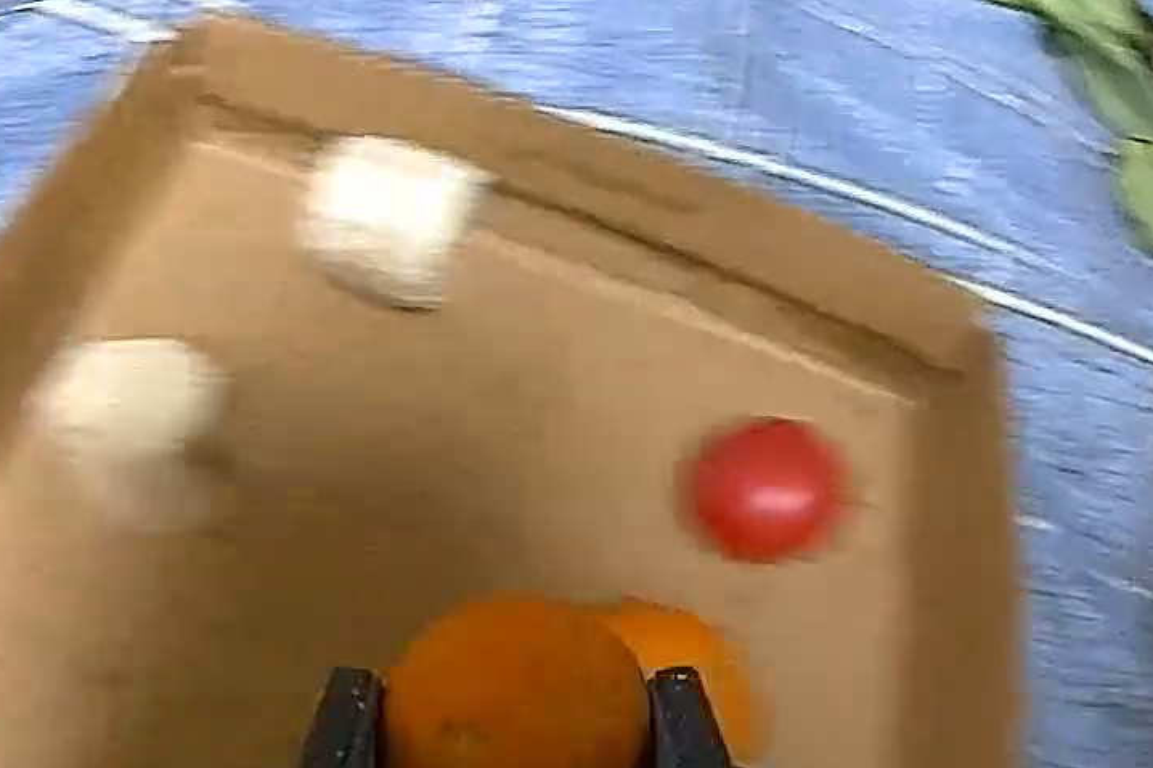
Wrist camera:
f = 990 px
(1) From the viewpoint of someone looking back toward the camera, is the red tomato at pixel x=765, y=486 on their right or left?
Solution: left
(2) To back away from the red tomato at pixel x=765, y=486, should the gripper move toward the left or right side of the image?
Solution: left
